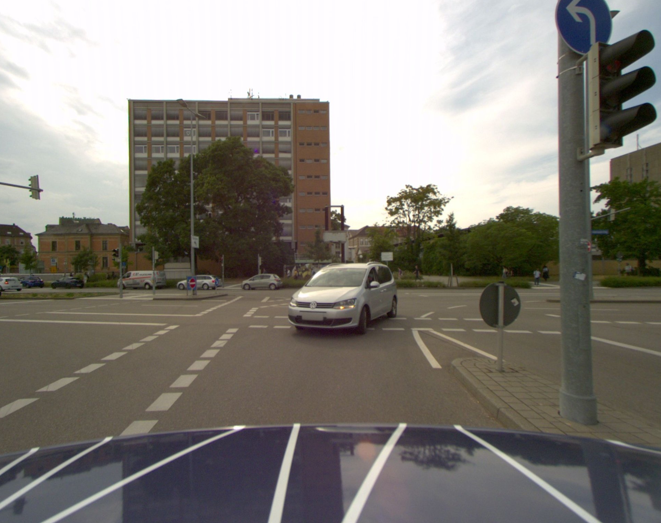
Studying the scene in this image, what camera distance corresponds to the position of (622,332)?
8424 millimetres

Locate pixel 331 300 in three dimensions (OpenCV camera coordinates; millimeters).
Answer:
(-22, 892, 7255)

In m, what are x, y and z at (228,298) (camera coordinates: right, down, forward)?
(-6.60, 2.33, 19.33)

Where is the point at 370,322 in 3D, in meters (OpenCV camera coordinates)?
(0.93, 1.51, 7.88)

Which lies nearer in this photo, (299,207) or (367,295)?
(367,295)

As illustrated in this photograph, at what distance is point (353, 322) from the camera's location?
6989 millimetres

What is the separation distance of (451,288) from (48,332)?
91.3 ft

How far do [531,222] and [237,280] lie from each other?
112 feet

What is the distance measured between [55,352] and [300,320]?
5.29m

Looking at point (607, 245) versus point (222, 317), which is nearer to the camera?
point (222, 317)

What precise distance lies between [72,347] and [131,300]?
13.3 m

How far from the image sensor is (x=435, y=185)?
60062mm

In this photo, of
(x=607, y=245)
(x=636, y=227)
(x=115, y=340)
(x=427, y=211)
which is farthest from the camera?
(x=427, y=211)

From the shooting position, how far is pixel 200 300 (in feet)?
56.9

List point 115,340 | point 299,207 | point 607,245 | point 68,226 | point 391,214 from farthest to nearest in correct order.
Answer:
point 68,226, point 299,207, point 391,214, point 607,245, point 115,340

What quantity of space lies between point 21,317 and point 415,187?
190 feet

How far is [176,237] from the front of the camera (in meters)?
38.9

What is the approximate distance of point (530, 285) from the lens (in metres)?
28.8

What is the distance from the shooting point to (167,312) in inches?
467

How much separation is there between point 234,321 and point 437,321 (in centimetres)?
633

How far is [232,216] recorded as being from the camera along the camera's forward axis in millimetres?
38561

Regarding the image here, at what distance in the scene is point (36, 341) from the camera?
7.00 m
